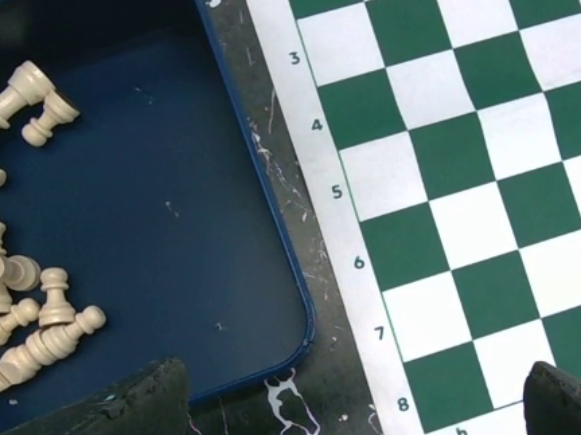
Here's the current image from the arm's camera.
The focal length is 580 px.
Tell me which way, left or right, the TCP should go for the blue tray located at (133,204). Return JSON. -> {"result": "left"}
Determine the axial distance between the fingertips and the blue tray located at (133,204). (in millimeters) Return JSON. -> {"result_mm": 139}
